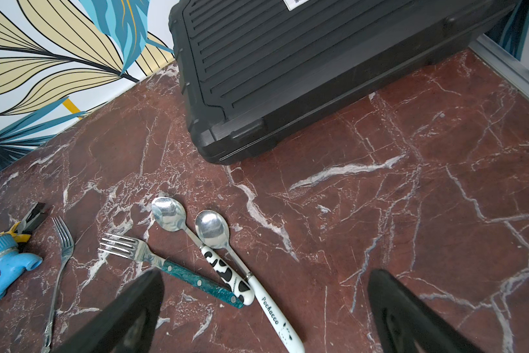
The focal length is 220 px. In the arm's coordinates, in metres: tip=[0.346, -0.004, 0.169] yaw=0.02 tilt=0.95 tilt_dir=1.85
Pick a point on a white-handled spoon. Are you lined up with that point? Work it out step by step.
White-handled spoon: at (270, 305)
Where the gripper would land, going straight down: (315, 273)
Gap right in the image ≈ -0.045 m
Gap up in the image ≈ -0.026 m
Image right, in the arm's axes = (cos(yaw), sin(yaw)) = (cos(0.02), sin(0.02)) = (1.000, 0.020)
Image up, in the arm's axes = (-sin(yaw), cos(yaw)) = (-0.020, 1.000)
Move = gap right * image right + gap up * image up = -0.045 * (1.000, 0.020) + (-0.026) * (-0.020, 1.000) = (-0.044, -0.027) m
Target = tip + move = (0.346, -0.004) + (-0.044, -0.027) = (0.302, -0.031) m
Length of the move = sqrt((-0.044)^2 + (-0.027)^2) = 0.052 m
Lined up (within 0.02 m)? 0.052 >= 0.02, so no
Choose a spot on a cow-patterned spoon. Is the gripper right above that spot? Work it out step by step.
Cow-patterned spoon: at (219, 264)
Where the gripper would land, going straight down: (315, 273)
Gap right in the image ≈ -0.106 m
Gap up in the image ≈ 0.008 m
Image right, in the arm's axes = (cos(yaw), sin(yaw)) = (cos(0.02), sin(0.02)) = (1.000, 0.020)
Image up, in the arm's axes = (-sin(yaw), cos(yaw)) = (-0.020, 1.000)
Move = gap right * image right + gap up * image up = -0.106 * (1.000, 0.020) + 0.008 * (-0.020, 1.000) = (-0.106, 0.006) m
Target = tip + move = (0.346, -0.004) + (-0.106, 0.006) = (0.240, 0.002) m
Length of the move = sqrt((-0.106)^2 + 0.006^2) = 0.106 m
Lined up (within 0.02 m)? 0.106 >= 0.02, so no
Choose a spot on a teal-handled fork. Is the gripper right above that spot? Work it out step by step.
Teal-handled fork: at (173, 267)
Where the gripper would land, going straight down: (315, 273)
Gap right in the image ≈ -0.171 m
Gap up in the image ≈ 0.003 m
Image right, in the arm's axes = (cos(yaw), sin(yaw)) = (cos(0.02), sin(0.02)) = (1.000, 0.020)
Image up, in the arm's axes = (-sin(yaw), cos(yaw)) = (-0.020, 1.000)
Move = gap right * image right + gap up * image up = -0.171 * (1.000, 0.020) + 0.003 * (-0.020, 1.000) = (-0.171, 0.000) m
Target = tip + move = (0.346, -0.004) + (-0.171, 0.000) = (0.175, -0.004) m
Length of the move = sqrt((-0.171)^2 + 0.000^2) = 0.171 m
Lined up (within 0.02 m)? 0.171 >= 0.02, so no
